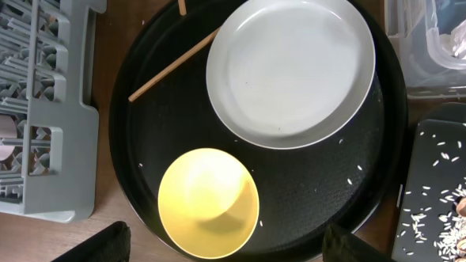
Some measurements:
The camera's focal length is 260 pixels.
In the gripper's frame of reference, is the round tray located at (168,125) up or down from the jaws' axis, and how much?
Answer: In the gripper's own frame, the vertical correction needed to align with the round tray located at (168,125) is 5.7 centimeters down.
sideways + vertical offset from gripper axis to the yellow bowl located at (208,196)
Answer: The in-plane displacement from the gripper axis to the yellow bowl located at (208,196) amounts to 2.2 centimeters left and 12.4 centimeters down.
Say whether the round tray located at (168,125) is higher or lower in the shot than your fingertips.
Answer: The round tray located at (168,125) is higher in the shot.
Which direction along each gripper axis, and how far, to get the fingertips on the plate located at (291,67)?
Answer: The hand-frame displacement from the fingertips to the plate located at (291,67) is 7.8 centimeters right, 2.5 centimeters up and 24.2 centimeters forward.
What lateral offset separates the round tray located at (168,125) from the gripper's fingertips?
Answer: 8.1 centimeters left to line up with the round tray.
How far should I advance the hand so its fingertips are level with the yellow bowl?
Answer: About 19.1 centimeters.
